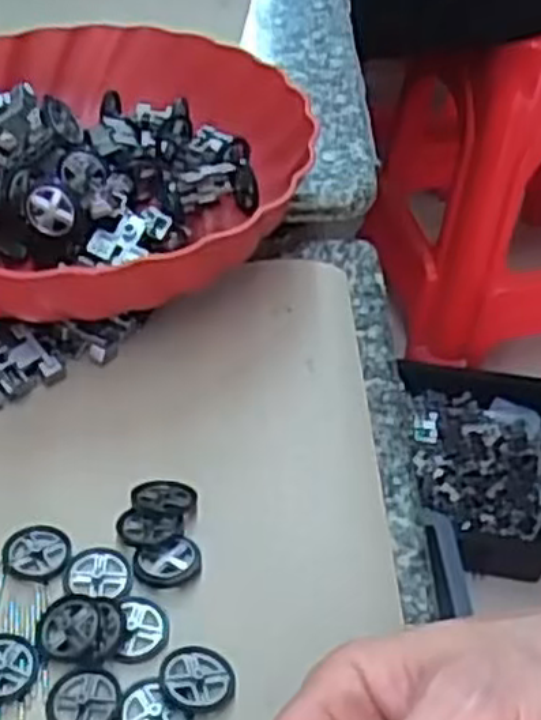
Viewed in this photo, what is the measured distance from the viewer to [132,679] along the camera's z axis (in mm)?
342

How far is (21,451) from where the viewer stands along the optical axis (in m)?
0.440

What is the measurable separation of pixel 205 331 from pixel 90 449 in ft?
0.271

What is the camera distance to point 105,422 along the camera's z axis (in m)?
0.455

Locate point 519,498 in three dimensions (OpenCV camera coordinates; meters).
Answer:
(0.322, 0.182, 1.255)

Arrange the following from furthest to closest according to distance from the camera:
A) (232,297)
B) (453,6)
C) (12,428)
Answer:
(453,6), (232,297), (12,428)

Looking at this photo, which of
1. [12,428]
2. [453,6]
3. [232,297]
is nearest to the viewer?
[12,428]

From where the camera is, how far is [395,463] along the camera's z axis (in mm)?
428

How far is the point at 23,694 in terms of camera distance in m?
0.338

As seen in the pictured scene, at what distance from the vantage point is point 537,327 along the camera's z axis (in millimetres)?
1415

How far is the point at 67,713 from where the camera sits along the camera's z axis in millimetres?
332

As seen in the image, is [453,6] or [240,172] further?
[453,6]

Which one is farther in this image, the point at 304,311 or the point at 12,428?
the point at 304,311

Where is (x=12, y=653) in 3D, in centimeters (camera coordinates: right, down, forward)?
(-9.7, 11.1, 34.7)

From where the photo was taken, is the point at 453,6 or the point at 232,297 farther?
the point at 453,6

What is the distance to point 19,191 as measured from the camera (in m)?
0.471

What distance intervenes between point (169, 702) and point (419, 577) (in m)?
0.114

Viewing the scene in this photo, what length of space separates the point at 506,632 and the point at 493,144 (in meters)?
1.071

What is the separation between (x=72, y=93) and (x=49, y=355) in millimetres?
206

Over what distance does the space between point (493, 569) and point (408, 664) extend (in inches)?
38.38

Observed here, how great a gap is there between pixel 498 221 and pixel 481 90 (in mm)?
185

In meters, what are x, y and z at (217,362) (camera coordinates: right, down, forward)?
(-0.026, 0.002, 0.471)

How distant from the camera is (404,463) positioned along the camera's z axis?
0.429m
